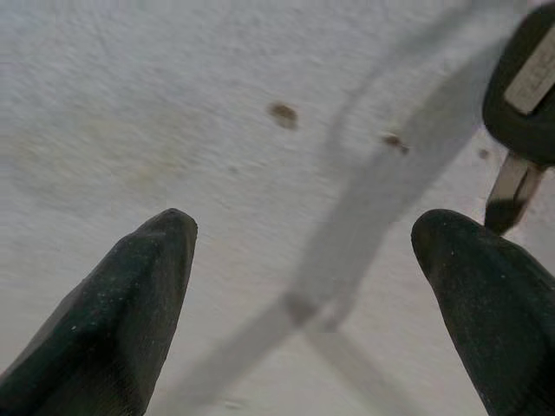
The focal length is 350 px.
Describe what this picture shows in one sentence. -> Two dark gripper fingers reach over a pale, stained surface marked by shadows, with a black-headed key partly in view at the upper right.
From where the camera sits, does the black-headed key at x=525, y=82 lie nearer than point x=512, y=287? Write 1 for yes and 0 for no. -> 0
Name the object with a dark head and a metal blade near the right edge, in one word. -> Key
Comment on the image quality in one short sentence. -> The image is somewhat blurry and dim, with soft shadows across the pale surface.
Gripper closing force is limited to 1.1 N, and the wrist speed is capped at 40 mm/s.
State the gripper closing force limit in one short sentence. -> The gripper closing force is limited to 1.1 N.
